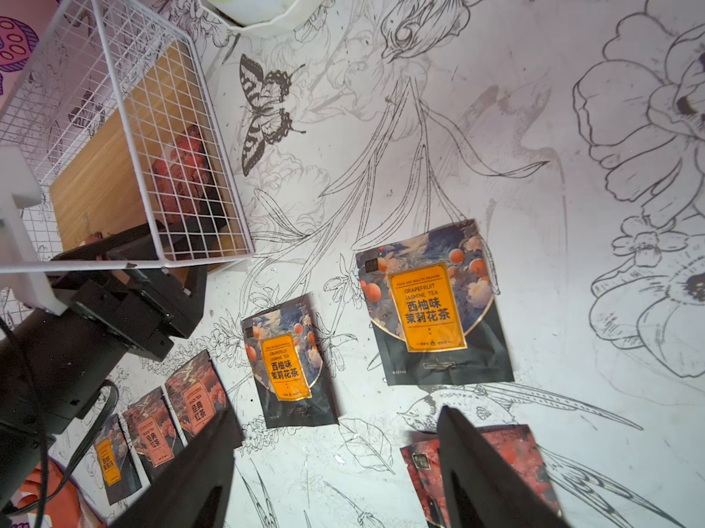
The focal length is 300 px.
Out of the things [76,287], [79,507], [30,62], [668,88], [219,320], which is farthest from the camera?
[79,507]

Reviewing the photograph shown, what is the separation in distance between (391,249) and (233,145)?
0.534 feet

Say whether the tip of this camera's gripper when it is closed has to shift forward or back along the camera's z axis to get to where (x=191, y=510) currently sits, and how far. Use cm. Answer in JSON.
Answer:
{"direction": "back", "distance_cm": 2.9}

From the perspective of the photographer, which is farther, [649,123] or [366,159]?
[366,159]

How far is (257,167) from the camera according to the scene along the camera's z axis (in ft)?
0.798

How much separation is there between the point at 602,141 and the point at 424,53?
0.107m

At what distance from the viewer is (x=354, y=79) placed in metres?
0.204

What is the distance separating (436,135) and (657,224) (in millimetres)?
115

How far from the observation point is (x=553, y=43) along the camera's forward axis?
16.0cm

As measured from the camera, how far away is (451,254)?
0.186 metres

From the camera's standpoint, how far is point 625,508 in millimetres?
165

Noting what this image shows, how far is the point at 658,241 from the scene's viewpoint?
0.498 feet

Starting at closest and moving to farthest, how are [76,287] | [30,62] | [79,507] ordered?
[76,287] → [30,62] → [79,507]

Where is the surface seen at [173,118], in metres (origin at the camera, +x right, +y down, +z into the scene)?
(-0.164, -0.124, 0.260)

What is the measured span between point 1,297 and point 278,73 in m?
0.655

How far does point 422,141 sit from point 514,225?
73 mm

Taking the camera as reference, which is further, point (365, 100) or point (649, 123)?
point (365, 100)

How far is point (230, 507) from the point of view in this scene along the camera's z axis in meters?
0.290

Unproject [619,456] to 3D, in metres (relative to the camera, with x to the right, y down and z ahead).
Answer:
(0.138, 0.093, 0.165)

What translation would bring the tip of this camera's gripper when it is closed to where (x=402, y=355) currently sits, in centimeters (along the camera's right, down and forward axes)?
(3.9, 0.9, 11.0)

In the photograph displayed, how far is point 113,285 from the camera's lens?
0.173 meters

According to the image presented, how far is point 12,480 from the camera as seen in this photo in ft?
0.473

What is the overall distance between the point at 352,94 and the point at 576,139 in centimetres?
13.4

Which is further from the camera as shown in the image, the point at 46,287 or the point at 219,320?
the point at 219,320

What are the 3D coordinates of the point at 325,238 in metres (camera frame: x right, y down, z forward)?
(-0.021, -0.018, 0.223)

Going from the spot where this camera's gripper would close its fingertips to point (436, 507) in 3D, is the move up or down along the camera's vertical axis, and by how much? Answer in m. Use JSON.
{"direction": "down", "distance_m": 0.099}

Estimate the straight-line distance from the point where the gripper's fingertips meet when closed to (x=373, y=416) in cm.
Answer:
13.6
